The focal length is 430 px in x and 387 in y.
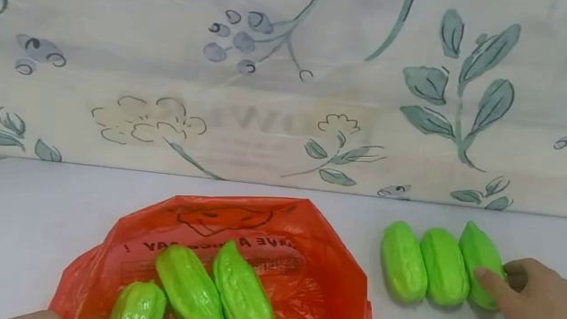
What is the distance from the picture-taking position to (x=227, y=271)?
460 millimetres

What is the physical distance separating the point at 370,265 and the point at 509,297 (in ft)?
0.54

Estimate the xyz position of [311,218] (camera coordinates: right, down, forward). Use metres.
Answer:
(0.030, 0.071, 0.464)

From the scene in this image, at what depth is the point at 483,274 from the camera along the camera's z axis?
0.47 m

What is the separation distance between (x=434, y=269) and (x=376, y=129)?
0.20 meters

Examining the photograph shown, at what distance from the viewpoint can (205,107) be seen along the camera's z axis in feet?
1.72

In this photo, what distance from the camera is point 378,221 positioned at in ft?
1.97

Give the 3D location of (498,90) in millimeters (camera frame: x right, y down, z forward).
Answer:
(237, -84, 467)

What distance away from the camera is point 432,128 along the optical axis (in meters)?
0.51

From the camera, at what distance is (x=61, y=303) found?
39.4cm

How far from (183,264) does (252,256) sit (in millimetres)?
94

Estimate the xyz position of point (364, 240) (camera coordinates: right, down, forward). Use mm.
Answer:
(108, 121, 567)

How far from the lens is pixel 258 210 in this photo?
468mm

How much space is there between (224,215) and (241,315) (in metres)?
0.11

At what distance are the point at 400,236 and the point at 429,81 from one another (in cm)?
20.5

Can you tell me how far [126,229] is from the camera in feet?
1.33

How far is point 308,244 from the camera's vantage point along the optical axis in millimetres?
488

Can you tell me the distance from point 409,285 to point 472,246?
0.371 ft

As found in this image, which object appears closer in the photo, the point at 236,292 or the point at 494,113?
the point at 236,292

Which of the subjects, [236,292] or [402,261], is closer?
[236,292]
